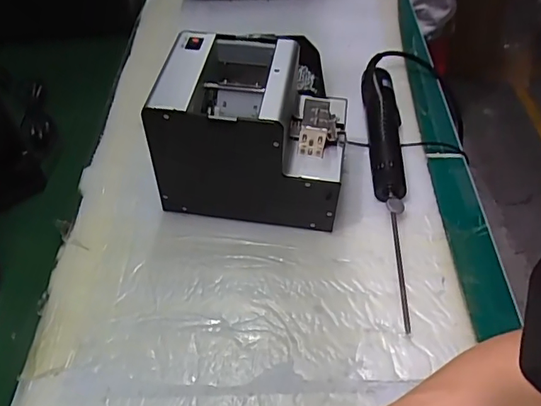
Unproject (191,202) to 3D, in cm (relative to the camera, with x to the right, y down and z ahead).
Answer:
(-8.2, 0.0, 51.0)

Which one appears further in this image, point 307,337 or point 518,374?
point 307,337

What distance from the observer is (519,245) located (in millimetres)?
1399

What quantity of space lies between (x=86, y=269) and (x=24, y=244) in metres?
0.09

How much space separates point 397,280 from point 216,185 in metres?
0.20

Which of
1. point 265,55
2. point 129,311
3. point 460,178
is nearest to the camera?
point 129,311

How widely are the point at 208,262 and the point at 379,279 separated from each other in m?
0.17

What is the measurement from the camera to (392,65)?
67.3 centimetres

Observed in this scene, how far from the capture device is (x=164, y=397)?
1.315 feet

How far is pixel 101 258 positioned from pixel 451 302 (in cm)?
33.8

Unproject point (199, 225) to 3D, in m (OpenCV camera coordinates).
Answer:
(-0.074, 0.023, 0.517)

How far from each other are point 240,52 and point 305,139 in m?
0.11

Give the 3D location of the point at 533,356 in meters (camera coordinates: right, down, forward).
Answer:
(0.183, 0.107, 0.355)

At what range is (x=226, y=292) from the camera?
46.4 centimetres

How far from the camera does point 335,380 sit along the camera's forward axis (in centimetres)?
41.3

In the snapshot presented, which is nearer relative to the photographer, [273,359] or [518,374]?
[518,374]

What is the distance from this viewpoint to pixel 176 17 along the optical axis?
0.84m

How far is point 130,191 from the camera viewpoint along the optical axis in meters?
0.55

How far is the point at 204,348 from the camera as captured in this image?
42.7cm

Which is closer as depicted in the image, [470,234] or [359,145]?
[470,234]

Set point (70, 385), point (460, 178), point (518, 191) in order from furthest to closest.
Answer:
point (518, 191) > point (460, 178) > point (70, 385)

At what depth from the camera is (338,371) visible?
41.8 centimetres

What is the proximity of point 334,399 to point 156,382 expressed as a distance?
0.479ft
